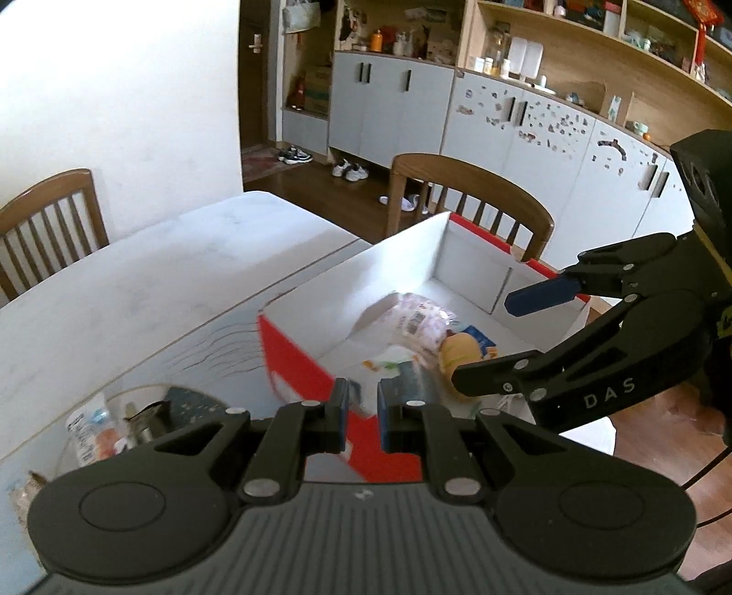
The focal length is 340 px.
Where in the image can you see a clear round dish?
(137,393)

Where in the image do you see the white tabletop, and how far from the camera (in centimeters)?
(137, 293), 39.9 centimeters

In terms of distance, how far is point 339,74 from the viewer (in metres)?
2.133

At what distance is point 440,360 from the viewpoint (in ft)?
1.116

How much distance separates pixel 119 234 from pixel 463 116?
1841mm

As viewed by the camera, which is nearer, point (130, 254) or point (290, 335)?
point (290, 335)

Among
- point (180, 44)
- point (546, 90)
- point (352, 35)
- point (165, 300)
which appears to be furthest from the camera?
point (352, 35)

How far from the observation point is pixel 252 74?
2.424m

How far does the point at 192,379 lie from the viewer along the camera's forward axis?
0.321m

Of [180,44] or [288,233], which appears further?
[180,44]

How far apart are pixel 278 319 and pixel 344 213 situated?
198.4 centimetres

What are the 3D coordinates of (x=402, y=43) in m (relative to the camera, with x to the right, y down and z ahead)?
(0.272, -1.868, 1.944)

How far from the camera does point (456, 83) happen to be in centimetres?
163.1

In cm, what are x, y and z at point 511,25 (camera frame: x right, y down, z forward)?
(89.6, -167.8, 141.5)

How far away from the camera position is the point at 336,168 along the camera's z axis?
252.3 centimetres

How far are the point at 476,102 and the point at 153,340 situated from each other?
1935 millimetres

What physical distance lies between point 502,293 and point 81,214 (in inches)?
47.85

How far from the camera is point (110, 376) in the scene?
0.302 metres

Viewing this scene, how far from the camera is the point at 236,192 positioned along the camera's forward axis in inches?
52.61
